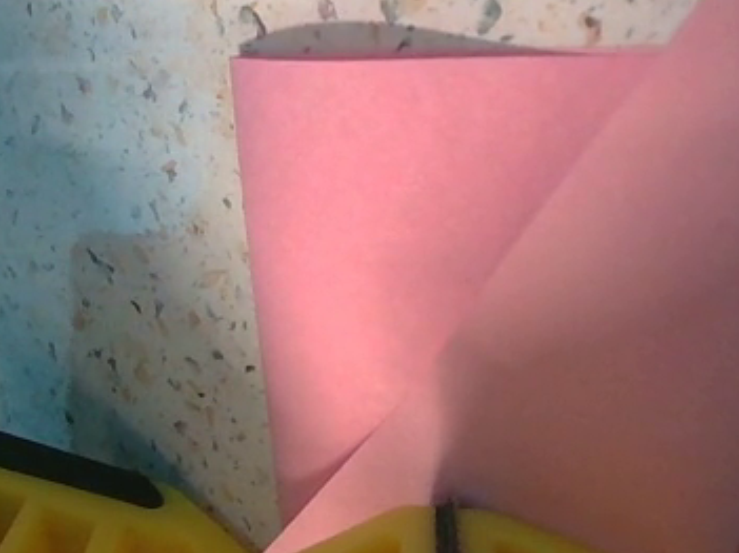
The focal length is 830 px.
The photo places the point at (592, 455) at a depth of 8 centimeters.
From the point at (266, 297) to the point at (668, 274) it is 5 centimeters.
The camera sees the point at (668, 274) at a depth of 7 centimeters.
From the lens, the point at (588, 293) is about 7 centimeters away.
In this image, the depth of the point at (188, 106) is roughly 10 centimeters.
The point at (708, 379) lies at roughly 7 centimeters from the camera.
The distance from the camera to the point at (266, 297) comes out to 10 centimeters.
